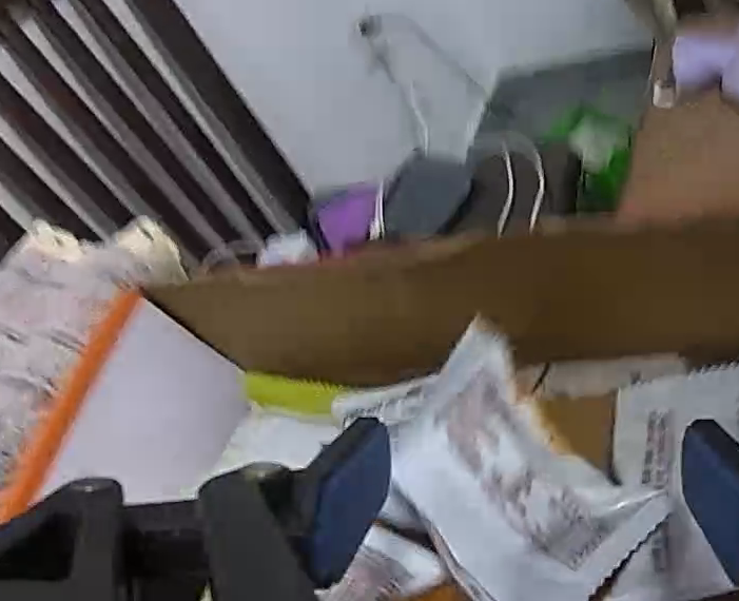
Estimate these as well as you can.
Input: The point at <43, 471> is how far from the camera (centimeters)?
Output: Somewhere near 24.7 cm.
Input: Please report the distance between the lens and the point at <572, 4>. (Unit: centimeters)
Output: Depth: 147.0 cm.
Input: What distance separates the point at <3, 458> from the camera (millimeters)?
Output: Depth: 371 mm.
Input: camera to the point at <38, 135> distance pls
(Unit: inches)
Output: The depth is 30.0 in.
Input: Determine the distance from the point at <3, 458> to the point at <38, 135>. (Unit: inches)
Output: I'd say 19.3 in.
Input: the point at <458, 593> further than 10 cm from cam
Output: Yes.
